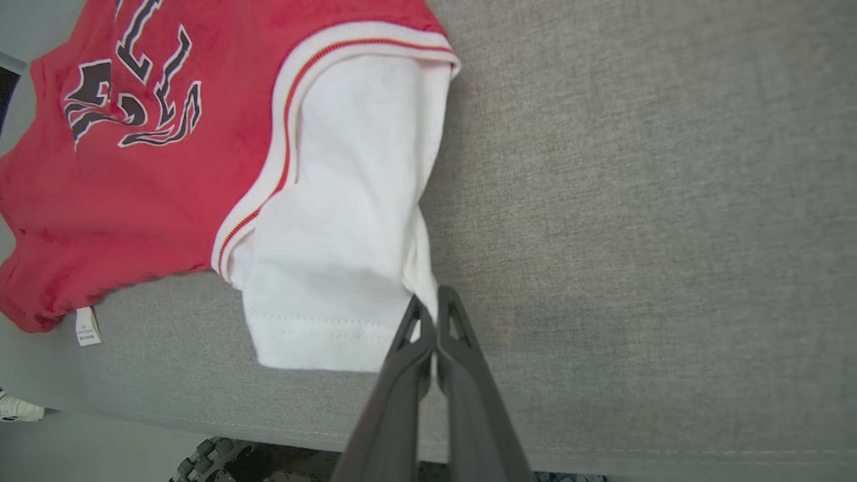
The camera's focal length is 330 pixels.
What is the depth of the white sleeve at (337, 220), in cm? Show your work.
Actual span ~ 10.4 cm
Endpoints: (328, 369), (347, 59)
Span in pixels = sqrt((347 - 328)**2 + (369 - 59)**2) = 311 px
Distance from the camera = focal length * actual span / span in pixels = 330 * 10.4 / 311 = 11.0 cm
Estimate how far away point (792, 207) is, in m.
0.092
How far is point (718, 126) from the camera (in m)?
0.098
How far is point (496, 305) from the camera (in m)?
0.128
